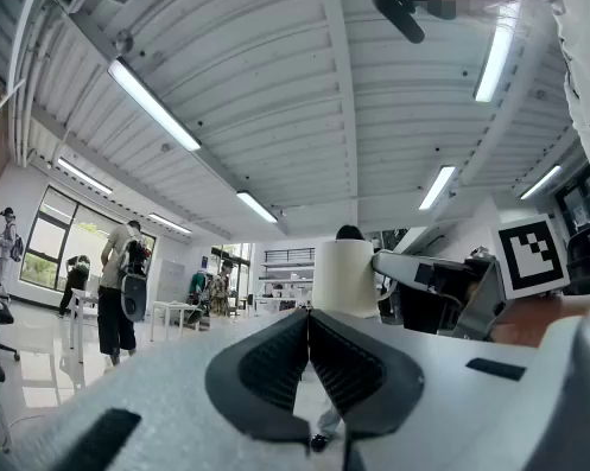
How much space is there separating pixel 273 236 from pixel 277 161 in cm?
281.6

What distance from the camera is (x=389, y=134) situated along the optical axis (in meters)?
1.947

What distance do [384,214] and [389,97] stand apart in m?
3.089

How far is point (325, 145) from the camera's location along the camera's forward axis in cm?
221.8

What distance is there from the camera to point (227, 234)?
5.316 m

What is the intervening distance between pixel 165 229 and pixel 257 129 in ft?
16.088

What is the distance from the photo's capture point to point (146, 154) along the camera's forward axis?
2258 mm

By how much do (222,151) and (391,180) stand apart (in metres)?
2.843

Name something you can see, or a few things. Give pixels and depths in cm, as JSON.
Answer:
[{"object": "cup", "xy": [344, 275], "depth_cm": 20.2}]

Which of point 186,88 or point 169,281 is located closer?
point 186,88

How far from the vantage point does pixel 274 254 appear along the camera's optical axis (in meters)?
5.494

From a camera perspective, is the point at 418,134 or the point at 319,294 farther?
the point at 418,134

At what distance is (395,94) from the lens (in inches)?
55.54

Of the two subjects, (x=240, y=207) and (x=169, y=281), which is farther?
(x=169, y=281)

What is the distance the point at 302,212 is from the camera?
4.159 metres

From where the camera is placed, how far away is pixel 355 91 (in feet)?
4.808

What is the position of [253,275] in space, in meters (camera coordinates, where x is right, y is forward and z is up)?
(-1.228, 5.218, -1.197)

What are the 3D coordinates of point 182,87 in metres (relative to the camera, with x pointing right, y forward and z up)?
(-1.218, 1.367, 1.527)
